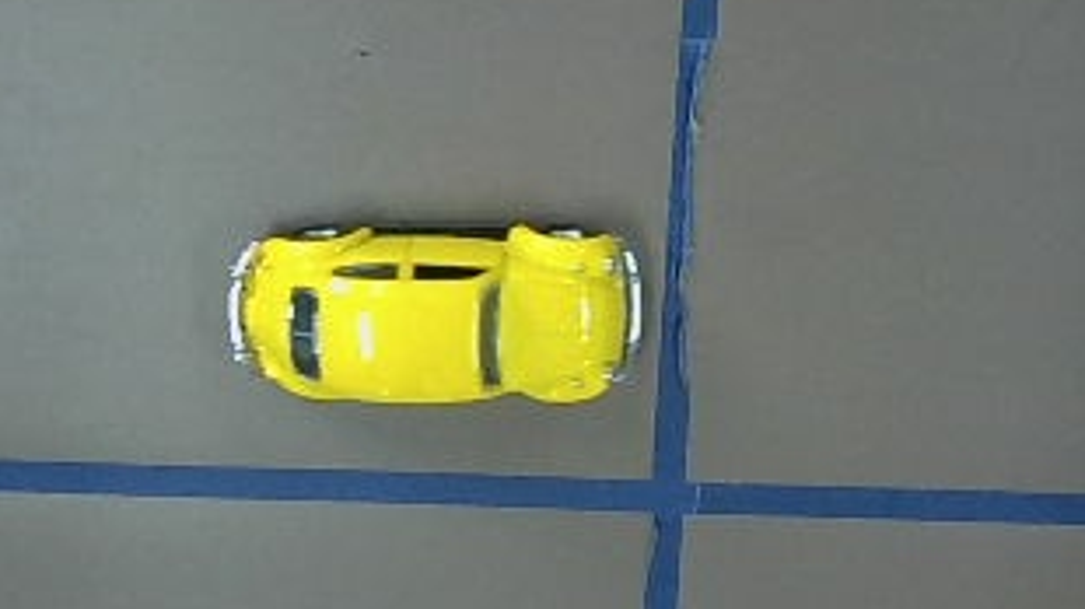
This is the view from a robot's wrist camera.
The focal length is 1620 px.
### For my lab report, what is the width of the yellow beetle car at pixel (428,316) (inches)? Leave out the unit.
1.8

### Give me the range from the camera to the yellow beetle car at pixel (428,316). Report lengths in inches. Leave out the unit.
16.9

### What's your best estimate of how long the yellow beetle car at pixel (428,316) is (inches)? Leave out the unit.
4.5

